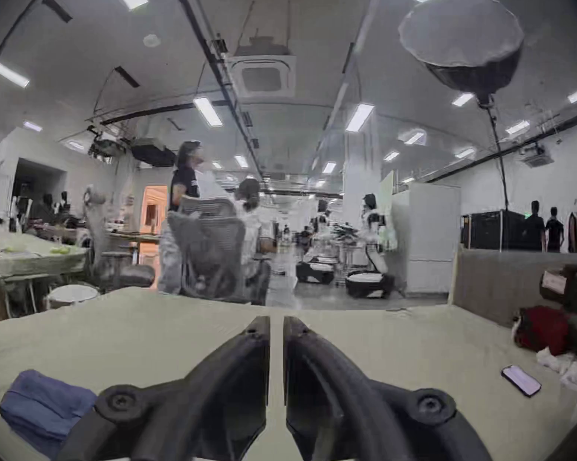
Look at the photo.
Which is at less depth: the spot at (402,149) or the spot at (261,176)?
The spot at (402,149) is nearer.
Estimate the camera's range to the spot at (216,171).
7.70 m or so.
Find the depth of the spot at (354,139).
Roughly 5.94 m from the viewpoint.
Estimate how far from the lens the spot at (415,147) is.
That's 6.34 m.
